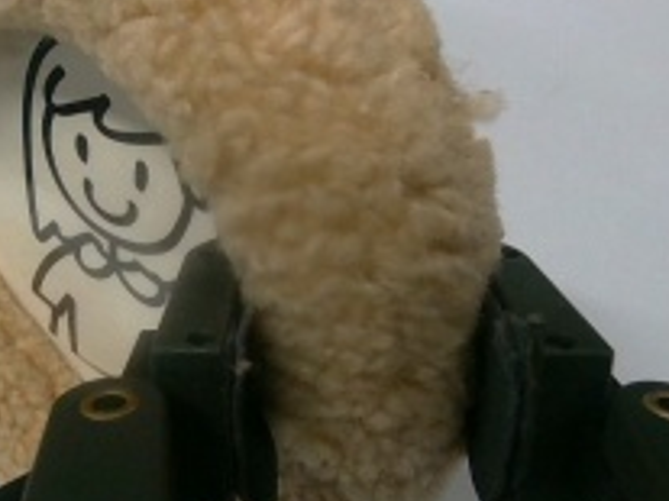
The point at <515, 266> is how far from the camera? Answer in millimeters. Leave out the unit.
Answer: 92
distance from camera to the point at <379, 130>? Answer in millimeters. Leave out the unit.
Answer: 76
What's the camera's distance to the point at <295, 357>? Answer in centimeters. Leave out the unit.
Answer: 8.2
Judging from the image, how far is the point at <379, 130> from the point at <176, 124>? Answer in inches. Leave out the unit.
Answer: 0.9
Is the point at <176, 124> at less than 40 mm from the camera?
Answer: No
